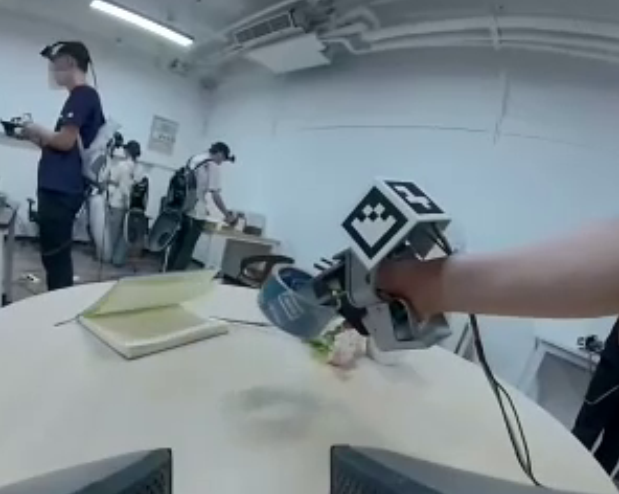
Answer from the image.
From the lens, the surface at (425, 59) is about 3.10 m away.
From the lens, the tape at pixel (293, 302) is about 0.35 m away.
The surface at (373, 407) and the tape at pixel (293, 302) sit about 0.20 m from each other.
Going straight from the surface at (425, 59) to the surface at (222, 225) covers 2.82 m.
The Euclidean distance from the surface at (9, 300) to the surface at (289, 36) measures 3.72 m.
From where the picture was taken, the surface at (404, 266) is about 0.32 m away.
In this image, the depth of the surface at (9, 300) is roughly 1.67 m.
